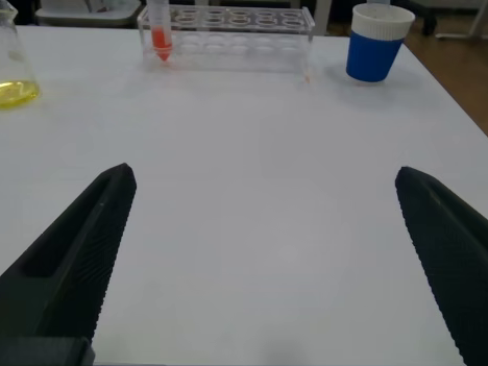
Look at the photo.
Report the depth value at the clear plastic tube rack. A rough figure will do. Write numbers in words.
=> Fifty centimetres
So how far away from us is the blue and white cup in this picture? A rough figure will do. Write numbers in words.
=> Forty-three centimetres
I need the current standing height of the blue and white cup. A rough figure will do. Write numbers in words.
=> Nine centimetres
